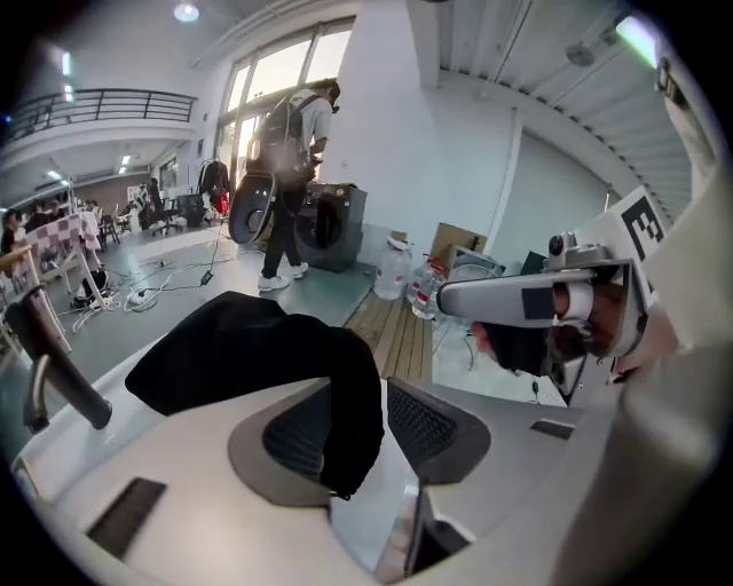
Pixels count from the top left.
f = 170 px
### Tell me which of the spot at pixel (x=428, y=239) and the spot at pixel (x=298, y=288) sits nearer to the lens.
spot at pixel (x=298, y=288)

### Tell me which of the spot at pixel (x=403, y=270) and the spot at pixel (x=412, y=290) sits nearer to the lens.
spot at pixel (x=403, y=270)

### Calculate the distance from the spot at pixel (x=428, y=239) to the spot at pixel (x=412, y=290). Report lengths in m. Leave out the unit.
0.74

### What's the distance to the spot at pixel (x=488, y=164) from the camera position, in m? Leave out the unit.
1.46

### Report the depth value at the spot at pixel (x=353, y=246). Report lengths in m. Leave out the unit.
1.89

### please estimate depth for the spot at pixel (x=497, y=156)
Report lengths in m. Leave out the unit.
1.38

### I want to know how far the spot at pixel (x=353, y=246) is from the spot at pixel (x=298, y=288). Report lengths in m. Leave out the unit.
0.81

